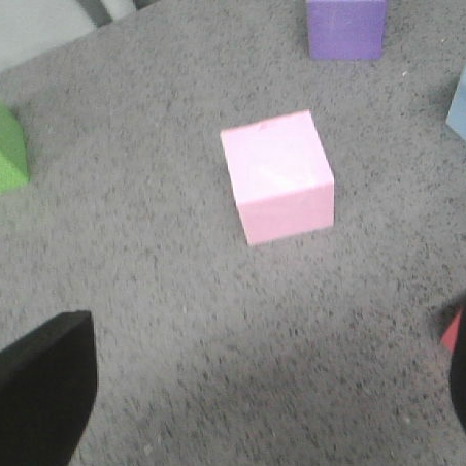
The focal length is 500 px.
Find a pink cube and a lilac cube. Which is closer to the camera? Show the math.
Pink cube: pixel (283, 179), depth ≈ 31.0 cm
Lilac cube: pixel (346, 28), depth ≈ 40.2 cm
Depths: 31.0 < 40.2
Closer to the camera: pink cube
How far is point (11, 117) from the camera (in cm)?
41.5
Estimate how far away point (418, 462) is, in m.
0.283
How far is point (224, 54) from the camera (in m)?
0.449
